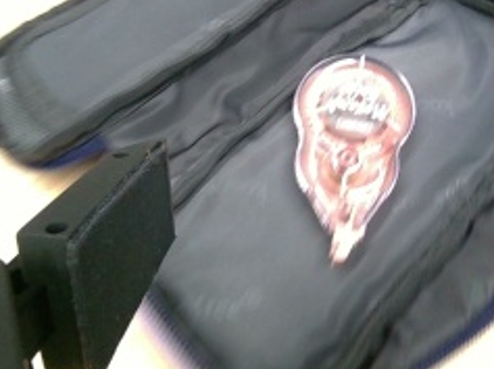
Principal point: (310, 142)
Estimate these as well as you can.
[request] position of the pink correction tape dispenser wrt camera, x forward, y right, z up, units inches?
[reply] 8.6, 0.8, 0.8
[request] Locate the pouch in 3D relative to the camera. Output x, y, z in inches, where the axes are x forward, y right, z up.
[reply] 7.1, -2.2, 1.3
